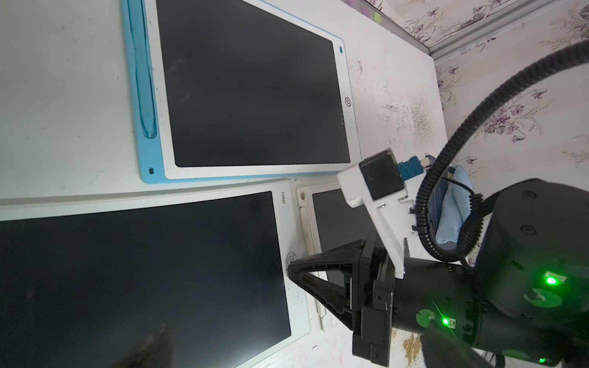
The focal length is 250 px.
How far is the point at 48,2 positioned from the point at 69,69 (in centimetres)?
4.3

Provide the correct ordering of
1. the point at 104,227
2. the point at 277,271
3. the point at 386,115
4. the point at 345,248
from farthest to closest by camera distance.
the point at 386,115 → the point at 277,271 → the point at 345,248 → the point at 104,227

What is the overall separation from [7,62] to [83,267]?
126mm

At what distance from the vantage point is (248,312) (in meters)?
0.232

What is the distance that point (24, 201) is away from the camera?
15.4 cm

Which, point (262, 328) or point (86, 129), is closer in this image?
point (86, 129)

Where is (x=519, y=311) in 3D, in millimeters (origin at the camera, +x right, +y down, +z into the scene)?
(131, 70, 143)

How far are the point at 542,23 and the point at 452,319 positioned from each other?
715 mm

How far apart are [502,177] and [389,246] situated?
632 millimetres

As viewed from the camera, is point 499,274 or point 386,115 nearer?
point 499,274

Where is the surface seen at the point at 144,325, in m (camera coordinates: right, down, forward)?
(-0.107, 0.095, 0.181)

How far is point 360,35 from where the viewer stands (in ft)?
1.425

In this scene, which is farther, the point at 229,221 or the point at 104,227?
the point at 229,221

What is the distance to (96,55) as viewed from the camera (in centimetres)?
18.9

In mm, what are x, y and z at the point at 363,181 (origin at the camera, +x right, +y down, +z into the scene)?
(53, -2, 193)

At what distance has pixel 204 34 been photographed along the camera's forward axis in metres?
0.244

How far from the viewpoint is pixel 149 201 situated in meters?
0.195

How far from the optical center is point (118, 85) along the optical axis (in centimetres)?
19.4

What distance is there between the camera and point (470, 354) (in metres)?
0.072

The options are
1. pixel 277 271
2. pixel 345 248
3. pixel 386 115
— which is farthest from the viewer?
pixel 386 115

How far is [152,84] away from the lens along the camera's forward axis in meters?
0.208

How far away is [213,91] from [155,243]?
13.5 centimetres

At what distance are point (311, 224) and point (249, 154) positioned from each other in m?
0.103
